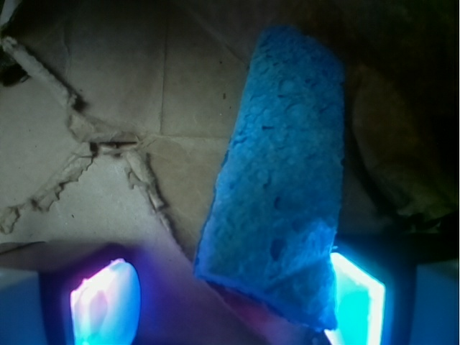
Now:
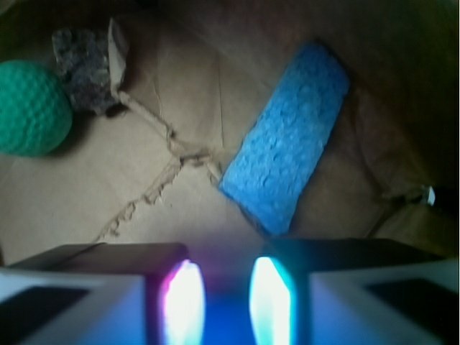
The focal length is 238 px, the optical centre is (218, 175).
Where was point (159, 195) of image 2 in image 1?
[56, 200]
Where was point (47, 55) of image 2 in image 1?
out of view
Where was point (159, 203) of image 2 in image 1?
[55, 211]
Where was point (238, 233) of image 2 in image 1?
[172, 265]
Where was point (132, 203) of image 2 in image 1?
[15, 208]
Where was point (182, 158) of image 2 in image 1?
[93, 144]
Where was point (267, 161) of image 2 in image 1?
moved
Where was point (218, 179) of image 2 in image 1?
[147, 180]
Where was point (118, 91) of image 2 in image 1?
[4, 36]
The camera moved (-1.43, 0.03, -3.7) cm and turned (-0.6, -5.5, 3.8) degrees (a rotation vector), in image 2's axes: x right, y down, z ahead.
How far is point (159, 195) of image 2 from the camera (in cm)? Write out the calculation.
Same point in image 1: (56, 200)
Lens distortion: too large to triangulate
Depth ~ 11.2 cm
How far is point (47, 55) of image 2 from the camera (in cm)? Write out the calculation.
Same point in image 1: out of view, so can't triangulate
Depth ~ 10.9 cm
